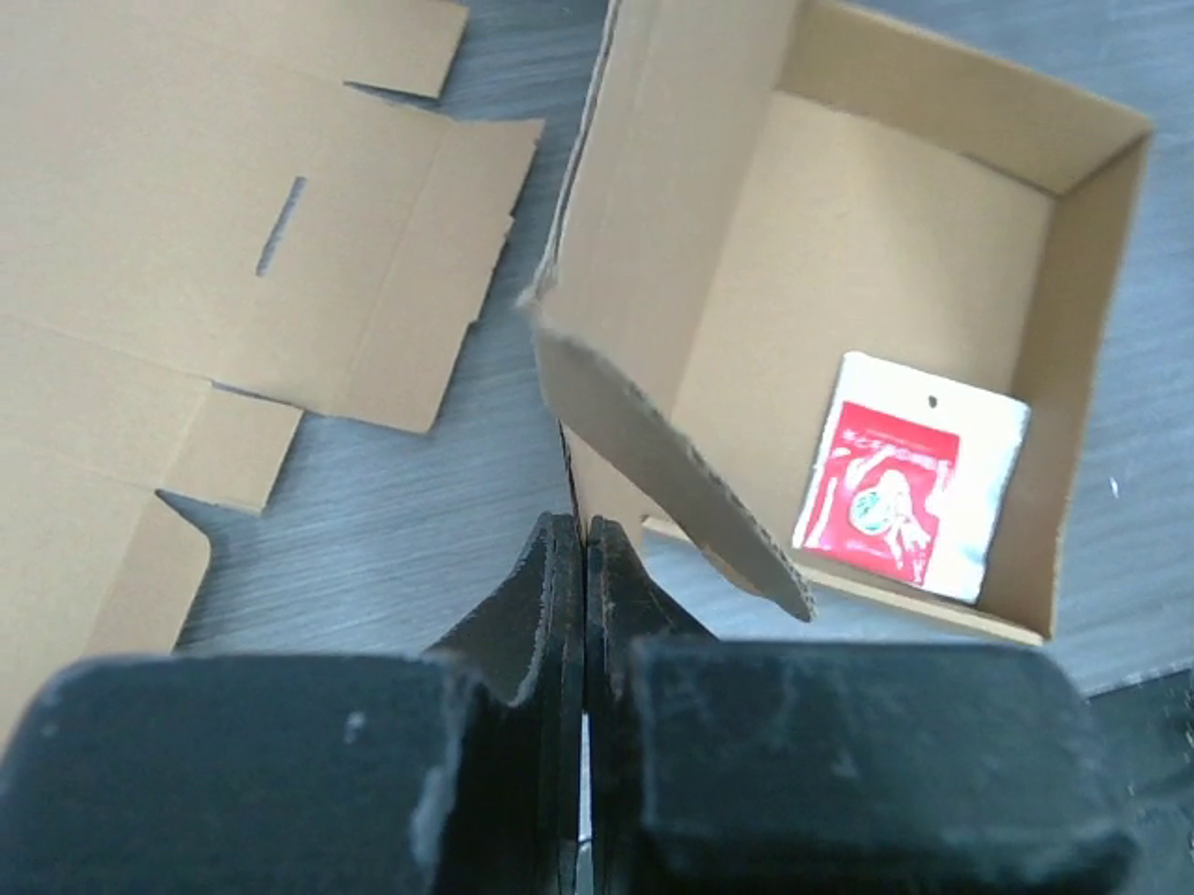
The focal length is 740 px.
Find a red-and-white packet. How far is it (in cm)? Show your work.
Pixel: (918, 448)
Endpoints: (883, 575), (939, 377)
Size in the image = √((939 - 883)² + (575 - 377)²) = 206 px
True size ≈ 10.4 cm
Depth = focal length × true size / size in the image = 740 × 10.4 / 206 = 37.4 cm
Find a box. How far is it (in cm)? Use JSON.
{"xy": [814, 181], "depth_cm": 39.5}
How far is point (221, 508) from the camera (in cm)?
35.0
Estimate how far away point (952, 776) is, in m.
0.03
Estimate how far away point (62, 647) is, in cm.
32.9
